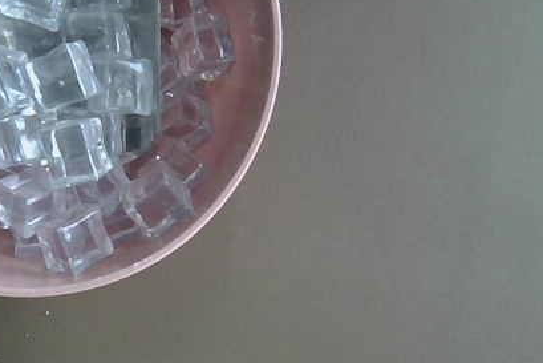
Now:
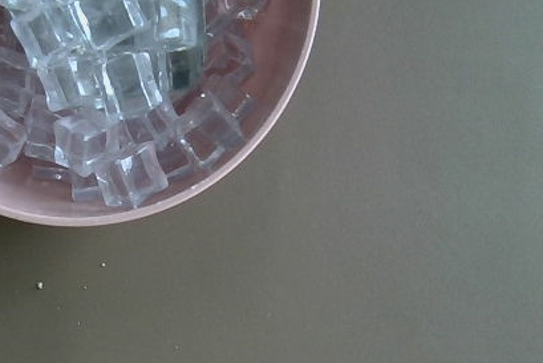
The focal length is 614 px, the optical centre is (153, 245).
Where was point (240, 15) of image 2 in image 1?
[202, 77]
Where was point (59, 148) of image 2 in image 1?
[1, 205]
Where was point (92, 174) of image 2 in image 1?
[34, 236]
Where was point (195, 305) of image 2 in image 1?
[139, 360]
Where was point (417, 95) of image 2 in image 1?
[376, 162]
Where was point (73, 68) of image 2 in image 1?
[20, 128]
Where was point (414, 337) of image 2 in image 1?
out of view
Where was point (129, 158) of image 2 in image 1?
[73, 226]
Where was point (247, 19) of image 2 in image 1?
[208, 80]
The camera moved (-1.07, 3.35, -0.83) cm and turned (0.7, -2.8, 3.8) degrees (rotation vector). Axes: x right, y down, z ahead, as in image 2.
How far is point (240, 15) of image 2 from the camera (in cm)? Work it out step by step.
In image 1: (202, 77)
Lens distortion: small
With the camera's turn undone = (202, 77) rotated by (-0.7, 2.8, -3.8) degrees = (221, 80)
Parallax in y = 80 - 15 = 65 px
Pixels from centre = 80 - 245 = -165 px
Depth = (focal length * move down - pixels from centre * move ahead) / parallax = (614 * 3.35 - (-165) * (-0.83)) / 65 = (2056.9 - 136.95) / 65 = 1919.95 / 65 = 29.5 cm
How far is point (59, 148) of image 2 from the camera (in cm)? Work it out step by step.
In image 1: (1, 205)
Lens distortion: small
With the camera's turn undone = (1, 205) rotated by (-0.7, 2.8, -3.8) degrees = (31, 222)
Parallax in y = 222 - 148 = 74 px
Pixels from centre = 222 - 245 = -23 px
Depth = (focal length * move down - pixels from centre * move ahead) / parallax = (614 * 3.35 - (-23) * (-0.83)) / 74 = (2056.9 - 19.09) / 74 = 2037.81 / 74 = 27.5 cm
